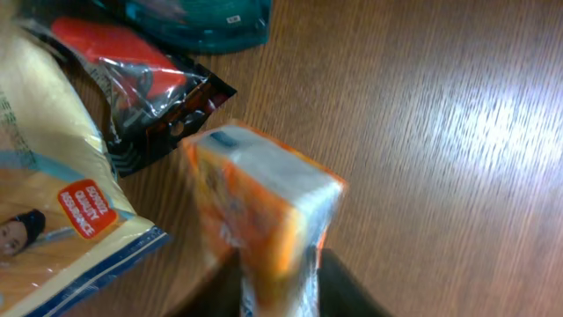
Prompt: If you cut the picture in two and binned the half without the packet near (164, 93), which half, left or right, did you bin?
Response: right

Prompt: Drag the packet near (164, 93) horizontally toward the nearest side edge of the frame. Which of its sides is at the front, left or right?
Response: left

